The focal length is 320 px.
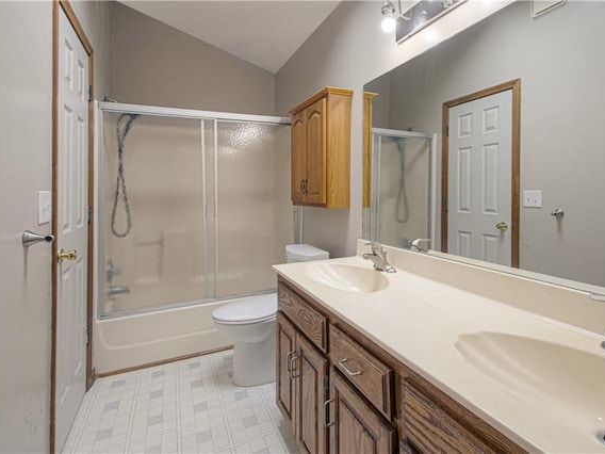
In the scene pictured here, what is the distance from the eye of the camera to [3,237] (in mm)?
933

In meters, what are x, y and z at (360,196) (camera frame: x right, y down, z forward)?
(0.36, -0.19, 1.93)

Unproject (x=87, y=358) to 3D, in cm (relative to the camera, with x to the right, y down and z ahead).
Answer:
(-130, 80, 197)

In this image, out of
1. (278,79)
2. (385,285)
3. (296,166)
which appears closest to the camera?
(385,285)

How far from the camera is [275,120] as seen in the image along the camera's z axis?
2.67 metres

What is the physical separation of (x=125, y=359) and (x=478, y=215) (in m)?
2.33

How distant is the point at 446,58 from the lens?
50.8 inches

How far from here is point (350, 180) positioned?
199cm

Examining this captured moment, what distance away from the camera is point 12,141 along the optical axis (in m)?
0.99

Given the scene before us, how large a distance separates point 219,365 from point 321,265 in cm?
121

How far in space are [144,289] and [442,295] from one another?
222 centimetres

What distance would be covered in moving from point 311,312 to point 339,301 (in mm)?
173

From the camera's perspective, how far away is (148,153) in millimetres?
2536

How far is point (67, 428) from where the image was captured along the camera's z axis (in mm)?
1547

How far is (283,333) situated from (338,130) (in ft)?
4.01

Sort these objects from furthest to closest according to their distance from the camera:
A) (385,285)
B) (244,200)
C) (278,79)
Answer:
(278,79) → (244,200) → (385,285)

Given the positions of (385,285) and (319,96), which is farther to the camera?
(319,96)

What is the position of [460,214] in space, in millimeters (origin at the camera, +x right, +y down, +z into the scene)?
(630, -49, 1234)

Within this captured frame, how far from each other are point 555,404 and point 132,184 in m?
2.68

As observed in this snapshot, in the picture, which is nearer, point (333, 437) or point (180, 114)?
point (333, 437)

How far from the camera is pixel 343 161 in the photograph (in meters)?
1.96

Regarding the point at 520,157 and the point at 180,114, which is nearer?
the point at 520,157

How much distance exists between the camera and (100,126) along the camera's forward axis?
216cm
